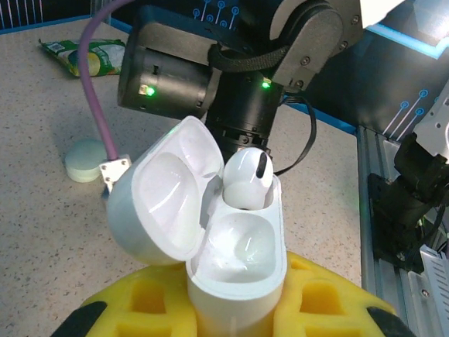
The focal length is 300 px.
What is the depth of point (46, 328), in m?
0.234
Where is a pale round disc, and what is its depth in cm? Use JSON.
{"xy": [86, 162], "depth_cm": 34.3}
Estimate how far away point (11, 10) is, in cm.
58.8
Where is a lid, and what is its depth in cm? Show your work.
Location: (166, 201)
Edges: (137, 160), (200, 223)
Span in the image = √((200 − 137)² + (223 − 160)²) = 89 px
True span ≈ 2.0 cm
Depth = focal length × true span ÷ span in the image = 300 × 2.0 ÷ 89 = 6.7 cm
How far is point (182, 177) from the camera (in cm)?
7.3
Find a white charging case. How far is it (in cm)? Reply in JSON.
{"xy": [235, 263], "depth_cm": 6.6}
